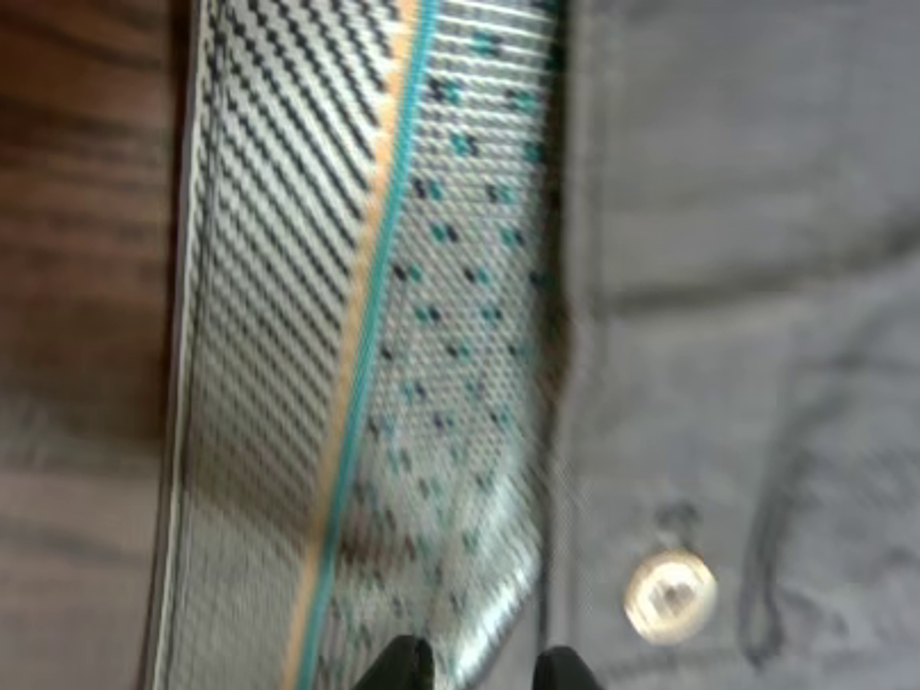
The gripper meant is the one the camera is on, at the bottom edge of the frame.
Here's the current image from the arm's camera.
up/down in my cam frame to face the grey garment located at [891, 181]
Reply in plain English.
Should be up.
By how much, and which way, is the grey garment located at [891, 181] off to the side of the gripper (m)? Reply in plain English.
Close to 0.067m to the right.
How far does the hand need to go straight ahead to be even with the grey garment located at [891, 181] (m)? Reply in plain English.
About 0.054m.
